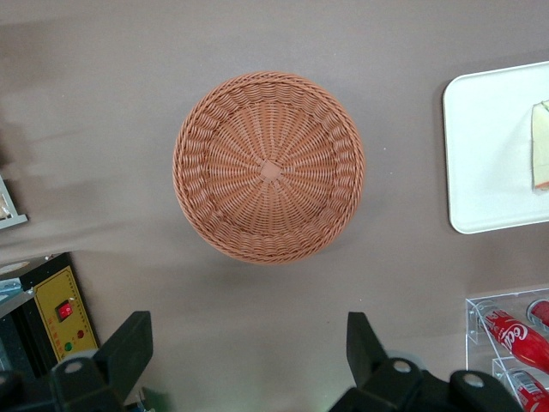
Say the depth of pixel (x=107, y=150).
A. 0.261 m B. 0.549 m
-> B
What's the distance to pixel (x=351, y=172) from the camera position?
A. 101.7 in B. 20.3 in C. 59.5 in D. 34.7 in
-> B
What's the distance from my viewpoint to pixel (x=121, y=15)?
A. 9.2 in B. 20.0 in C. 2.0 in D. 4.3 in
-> B
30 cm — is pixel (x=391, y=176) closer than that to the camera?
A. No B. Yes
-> A
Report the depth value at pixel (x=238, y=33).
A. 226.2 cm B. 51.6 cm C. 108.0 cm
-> B
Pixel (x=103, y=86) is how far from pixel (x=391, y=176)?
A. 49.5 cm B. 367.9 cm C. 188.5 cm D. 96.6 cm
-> A
